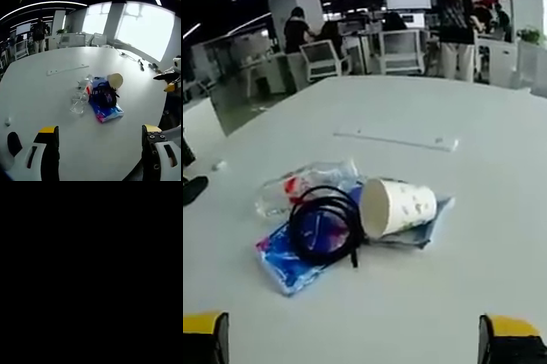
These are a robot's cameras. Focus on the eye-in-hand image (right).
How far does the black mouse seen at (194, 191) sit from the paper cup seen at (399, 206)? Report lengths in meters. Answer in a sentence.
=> The actual distance between the paper cup seen at (399, 206) and the black mouse seen at (194, 191) is close to 0.500 m.
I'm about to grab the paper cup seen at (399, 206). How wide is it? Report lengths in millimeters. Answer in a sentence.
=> To grasp the paper cup seen at (399, 206), the gripper must open about 64 mm.
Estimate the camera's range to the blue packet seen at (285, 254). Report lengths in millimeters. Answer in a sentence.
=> In camera coordinates, the blue packet seen at (285, 254) has a depth of 319 mm.
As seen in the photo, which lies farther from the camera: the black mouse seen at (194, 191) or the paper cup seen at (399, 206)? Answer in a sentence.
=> Looking at the black mouse seen at (194, 191) and the paper cup seen at (399, 206), the one further back is the black mouse.
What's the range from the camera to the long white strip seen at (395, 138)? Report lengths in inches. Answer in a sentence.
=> From the lens, the long white strip seen at (395, 138) is about 21.0 in away.
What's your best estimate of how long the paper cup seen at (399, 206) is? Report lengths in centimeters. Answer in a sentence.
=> The object referred to as the paper cup seen at (399, 206) is roughly 9.5 cm long.
